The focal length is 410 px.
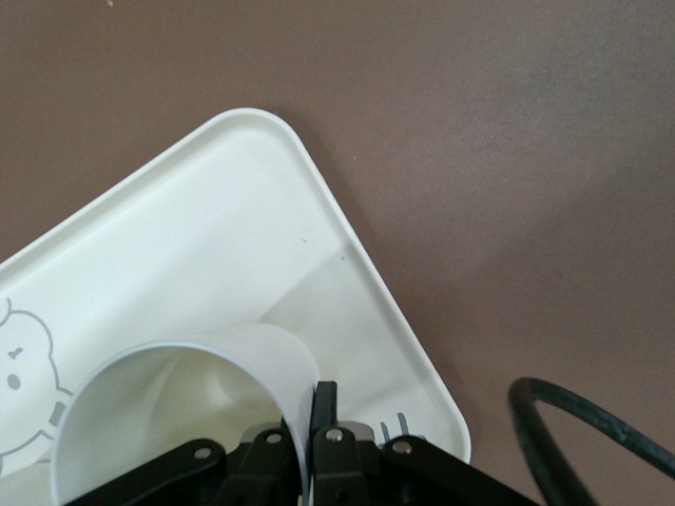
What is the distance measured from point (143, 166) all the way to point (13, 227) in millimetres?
99

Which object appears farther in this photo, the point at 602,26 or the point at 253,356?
the point at 602,26

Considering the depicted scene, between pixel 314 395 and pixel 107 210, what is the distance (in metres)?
0.156

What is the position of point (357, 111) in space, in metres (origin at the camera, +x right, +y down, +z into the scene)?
(0.009, -0.074, 0.209)

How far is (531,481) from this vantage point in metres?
0.202

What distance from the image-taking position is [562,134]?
195mm

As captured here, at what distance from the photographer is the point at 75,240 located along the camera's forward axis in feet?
0.752

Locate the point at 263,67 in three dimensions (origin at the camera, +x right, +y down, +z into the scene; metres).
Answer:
(-0.041, -0.099, 0.215)

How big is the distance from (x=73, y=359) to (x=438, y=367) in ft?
0.676

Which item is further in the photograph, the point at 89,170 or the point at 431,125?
the point at 89,170

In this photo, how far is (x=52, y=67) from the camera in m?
0.231

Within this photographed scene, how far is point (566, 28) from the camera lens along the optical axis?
7.63 inches

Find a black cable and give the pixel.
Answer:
(593, 412)

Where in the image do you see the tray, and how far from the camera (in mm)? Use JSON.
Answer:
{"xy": [211, 211], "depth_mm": 218}

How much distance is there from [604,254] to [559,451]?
98mm

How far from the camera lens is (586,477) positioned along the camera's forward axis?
7.80 inches

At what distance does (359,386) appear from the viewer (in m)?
0.211

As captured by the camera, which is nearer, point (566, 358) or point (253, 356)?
point (253, 356)

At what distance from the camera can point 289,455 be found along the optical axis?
110 mm
